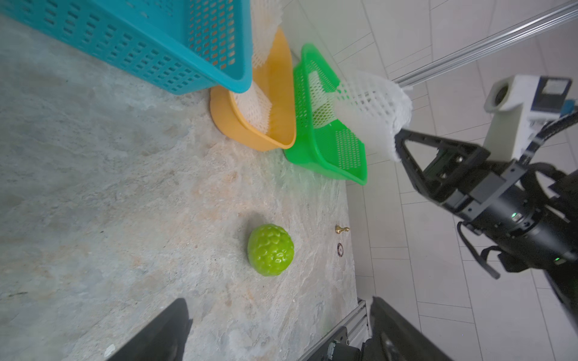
What forward advance puts the fingertips level with the blue basket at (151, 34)?
Options: 12.4 centimeters | 6.6 centimeters
12.4 centimeters
For alignment with the blue basket, is a left correction of the hand required?
Options: No | Yes
Yes
Does the bumpy green custard apple lie on the left-hand or right-hand side of the gripper?
Options: left | right
left
How far vertically does the blue basket sit from the gripper's forward line, in the gripper's own frame?
Options: 11.7 centimeters up | 11.7 centimeters down
11.7 centimeters up
